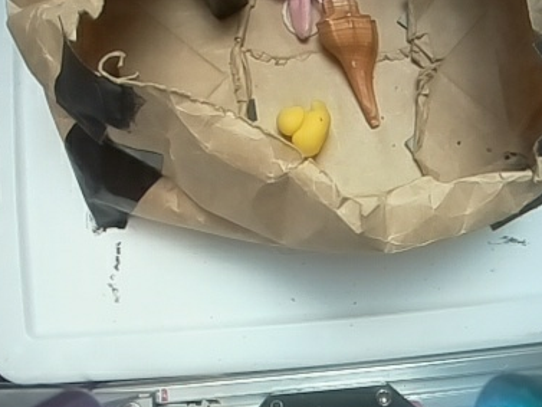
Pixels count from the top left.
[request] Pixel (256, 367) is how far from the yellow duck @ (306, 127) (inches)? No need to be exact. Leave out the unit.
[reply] 6
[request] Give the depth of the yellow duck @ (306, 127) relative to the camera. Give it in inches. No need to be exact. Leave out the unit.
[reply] 11
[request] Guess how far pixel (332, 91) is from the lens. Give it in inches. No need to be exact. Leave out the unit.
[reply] 12
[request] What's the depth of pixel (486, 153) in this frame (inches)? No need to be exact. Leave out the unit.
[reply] 11
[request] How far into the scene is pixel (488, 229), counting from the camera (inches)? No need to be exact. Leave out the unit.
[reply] 11
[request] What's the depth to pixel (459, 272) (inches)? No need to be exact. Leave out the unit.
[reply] 11
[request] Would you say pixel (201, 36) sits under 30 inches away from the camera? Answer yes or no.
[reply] Yes
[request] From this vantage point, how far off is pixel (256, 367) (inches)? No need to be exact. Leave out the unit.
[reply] 11
